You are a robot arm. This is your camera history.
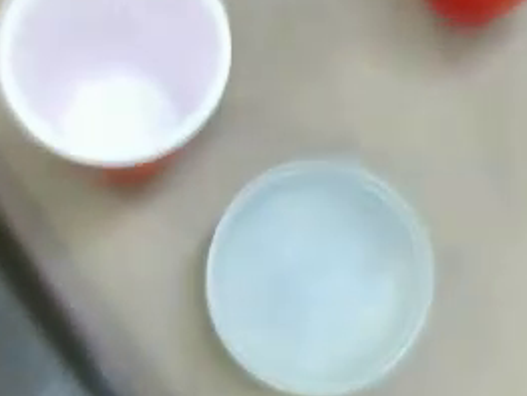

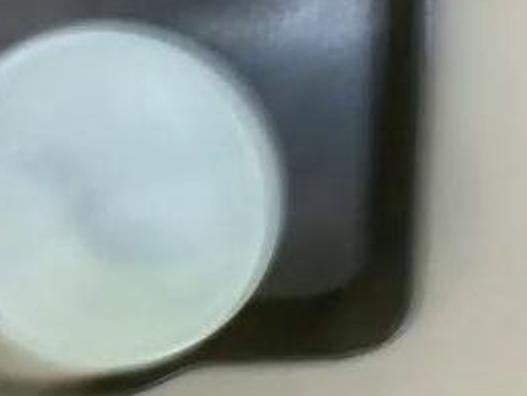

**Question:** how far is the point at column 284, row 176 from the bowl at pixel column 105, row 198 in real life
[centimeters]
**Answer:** 7.0 cm

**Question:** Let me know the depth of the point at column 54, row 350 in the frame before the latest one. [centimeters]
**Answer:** 36.5 cm

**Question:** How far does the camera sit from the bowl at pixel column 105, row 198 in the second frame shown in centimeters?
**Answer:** 28.1 cm

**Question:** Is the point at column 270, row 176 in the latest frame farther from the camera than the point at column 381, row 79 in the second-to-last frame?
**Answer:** no

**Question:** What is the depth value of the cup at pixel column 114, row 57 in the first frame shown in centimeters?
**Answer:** 38.3 cm

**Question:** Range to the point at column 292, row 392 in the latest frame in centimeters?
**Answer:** 30.7 cm

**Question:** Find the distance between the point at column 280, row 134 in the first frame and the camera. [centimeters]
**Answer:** 41.1 cm

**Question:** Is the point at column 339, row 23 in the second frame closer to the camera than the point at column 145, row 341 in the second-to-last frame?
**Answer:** yes

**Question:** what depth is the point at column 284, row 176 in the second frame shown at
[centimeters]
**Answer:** 28.2 cm

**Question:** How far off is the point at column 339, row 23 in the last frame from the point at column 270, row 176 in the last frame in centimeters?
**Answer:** 6.4 cm

